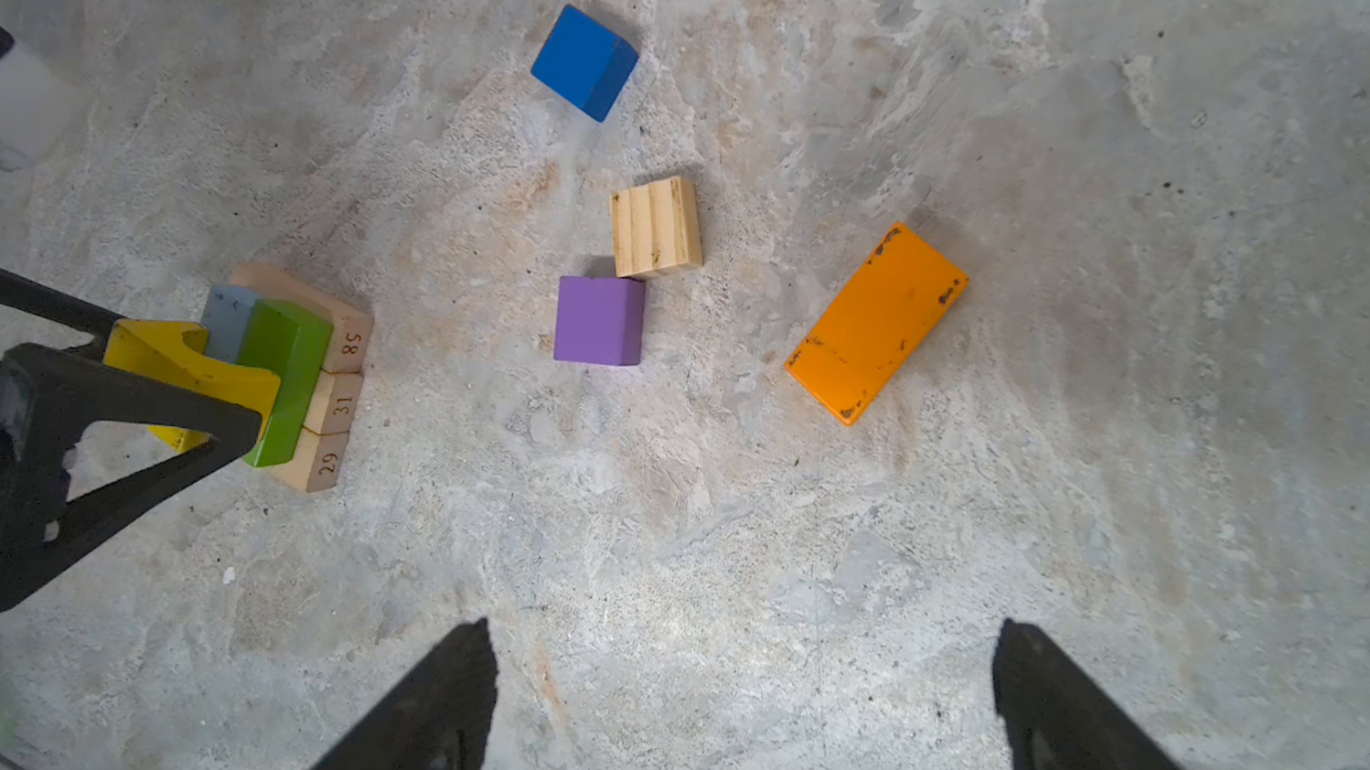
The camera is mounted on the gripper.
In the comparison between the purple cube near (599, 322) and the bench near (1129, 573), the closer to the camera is the bench.
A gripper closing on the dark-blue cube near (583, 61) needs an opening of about 34 mm.
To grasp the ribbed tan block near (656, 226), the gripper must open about 33 mm.
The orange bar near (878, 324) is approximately 29 mm in width.
